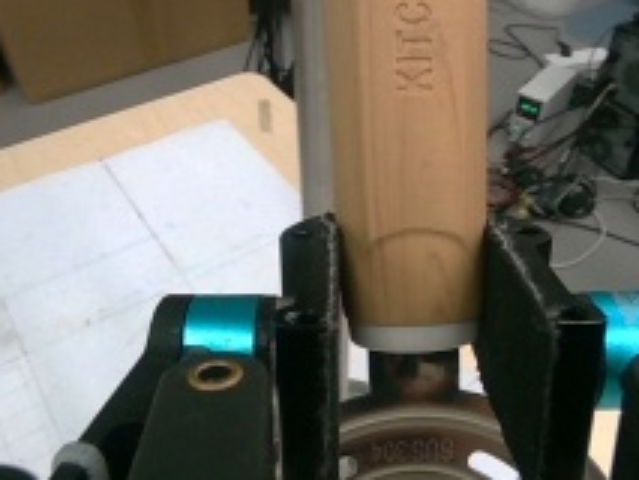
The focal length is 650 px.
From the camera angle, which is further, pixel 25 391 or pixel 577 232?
pixel 577 232

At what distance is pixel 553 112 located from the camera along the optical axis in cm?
169.2

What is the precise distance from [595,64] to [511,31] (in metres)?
0.375

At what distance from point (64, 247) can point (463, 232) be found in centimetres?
50.8

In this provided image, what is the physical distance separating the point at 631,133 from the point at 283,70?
2.747 ft

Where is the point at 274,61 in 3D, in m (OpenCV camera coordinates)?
(-0.098, -0.393, 1.443)

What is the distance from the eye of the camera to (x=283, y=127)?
2.300 ft

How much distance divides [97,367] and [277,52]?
3.645 feet

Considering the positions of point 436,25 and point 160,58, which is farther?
point 160,58

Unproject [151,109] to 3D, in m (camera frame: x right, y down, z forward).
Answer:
(-0.185, -0.144, 0.729)

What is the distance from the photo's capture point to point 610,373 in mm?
75

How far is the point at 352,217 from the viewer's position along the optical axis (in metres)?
0.100

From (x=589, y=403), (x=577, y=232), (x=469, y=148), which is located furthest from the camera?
(x=577, y=232)

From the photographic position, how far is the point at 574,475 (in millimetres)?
78

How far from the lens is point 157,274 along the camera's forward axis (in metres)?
0.527

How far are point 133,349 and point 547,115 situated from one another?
145.3 cm

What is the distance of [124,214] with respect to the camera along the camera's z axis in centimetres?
57.9

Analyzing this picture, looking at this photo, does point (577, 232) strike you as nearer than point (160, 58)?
Yes

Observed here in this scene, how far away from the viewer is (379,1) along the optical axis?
0.090 metres

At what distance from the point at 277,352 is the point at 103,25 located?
198.3cm

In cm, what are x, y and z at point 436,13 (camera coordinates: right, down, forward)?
(1.7, -3.2, 9.2)

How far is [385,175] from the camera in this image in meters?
0.096

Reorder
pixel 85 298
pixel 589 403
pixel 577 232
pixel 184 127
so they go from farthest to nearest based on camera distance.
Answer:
pixel 577 232 → pixel 184 127 → pixel 85 298 → pixel 589 403
